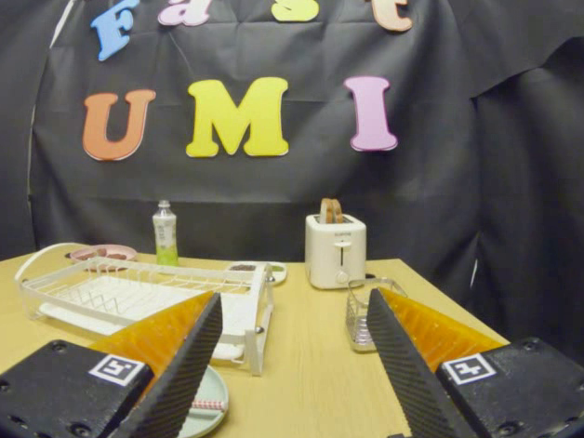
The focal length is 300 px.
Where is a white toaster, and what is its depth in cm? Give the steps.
Position in the image: (336, 250)
Edge pixels: (305, 251), (365, 251)
Apparent size = 365 - 305 = 60 px
Actual size ≈ 13.4 cm
Depth = focal length · actual size / apparent size = 300 · 13.4 / 60 = 67.0 cm
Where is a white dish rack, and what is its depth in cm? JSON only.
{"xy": [133, 292], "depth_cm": 49.8}
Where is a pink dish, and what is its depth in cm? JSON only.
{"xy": [104, 251], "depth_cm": 75.6}
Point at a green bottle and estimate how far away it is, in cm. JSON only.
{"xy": [165, 234], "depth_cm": 70.3}
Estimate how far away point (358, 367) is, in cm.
30.4
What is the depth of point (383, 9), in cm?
105.1
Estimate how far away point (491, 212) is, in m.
0.91
